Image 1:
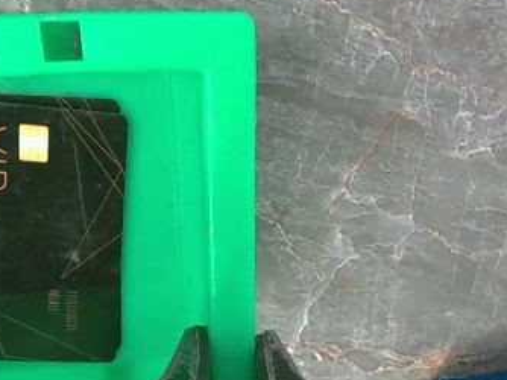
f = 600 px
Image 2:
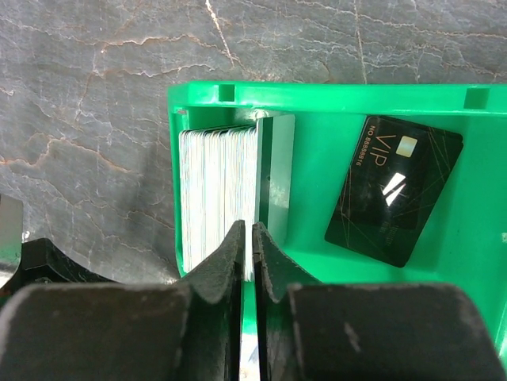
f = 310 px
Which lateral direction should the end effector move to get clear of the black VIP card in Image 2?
Left.
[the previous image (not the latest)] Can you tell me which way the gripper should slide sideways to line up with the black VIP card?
Left.
